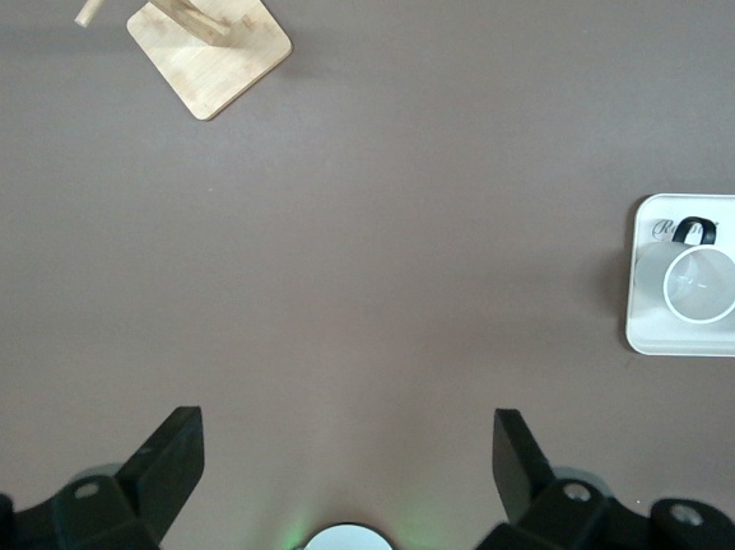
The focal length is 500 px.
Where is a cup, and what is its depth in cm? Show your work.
Pixel: (703, 285)
Endpoints: (665, 242), (719, 319)
Apparent span = √((719 - 665)² + (319 - 242)²) = 94 px
Actual span ≈ 11.1 cm
Depth = focal length · actual span / apparent span = 500 · 11.1 / 94 = 59.0 cm
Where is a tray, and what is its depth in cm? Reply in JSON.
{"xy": [641, 327], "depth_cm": 67.7}
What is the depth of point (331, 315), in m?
0.688
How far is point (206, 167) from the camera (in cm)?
66.6
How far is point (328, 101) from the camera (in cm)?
65.2
